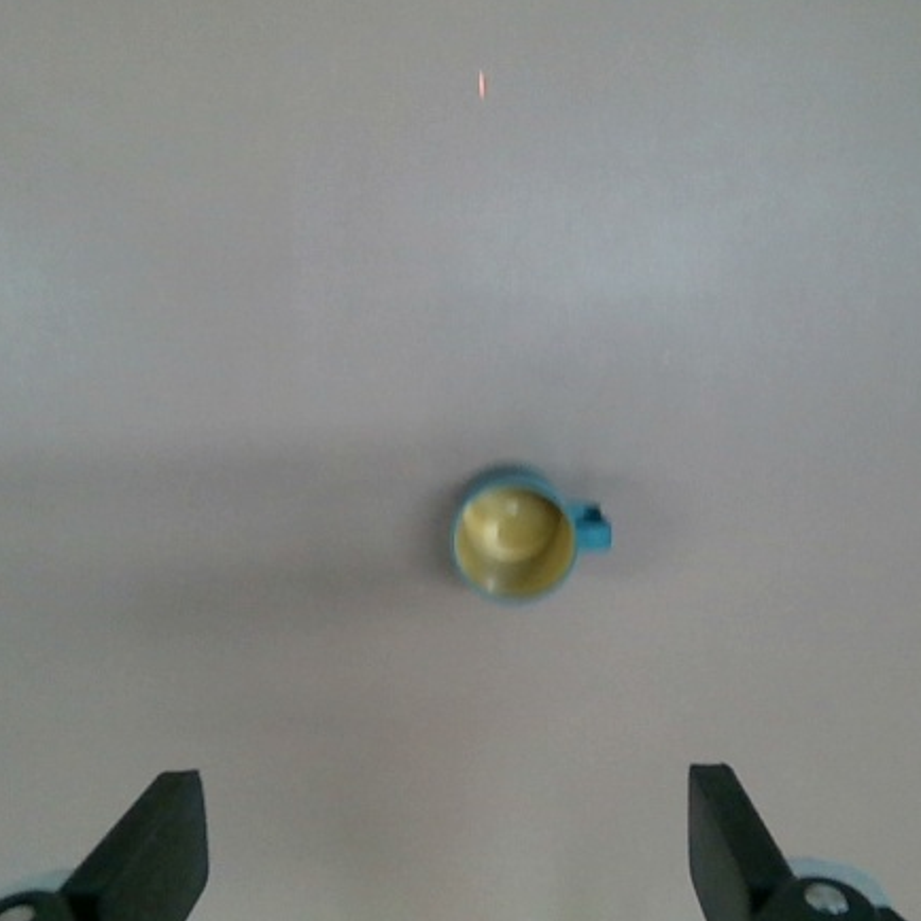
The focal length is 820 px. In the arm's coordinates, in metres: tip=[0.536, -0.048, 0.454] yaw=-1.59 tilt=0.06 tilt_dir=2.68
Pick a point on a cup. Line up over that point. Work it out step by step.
Cup: pixel (518, 537)
Going straight down, the gripper lands at: (496, 460)
Error right in the picture ~ 0.016 m
Error up in the picture ~ -0.057 m
Picture right, in the arm's axes = (cos(yaw), sin(yaw)) = (cos(-1.59), sin(-1.59)) = (-0.019, -1.000)
Picture up, in the arm's axes = (-sin(yaw), cos(yaw)) = (1.000, -0.019)
Move = error right * picture right + error up * picture up = 0.016 * (-0.019, -1.000) + (-0.057) * (1.000, -0.019) = (-0.057, -0.015) m
Target = tip + move = (0.536, -0.048) + (-0.057, -0.015) = (0.479, -0.063) m
Length of the move = sqrt((-0.057)**2 + (-0.015)**2) = 0.059 m
Lined up before moving (within 0.02 m)? 0.059 >= 0.02, so no
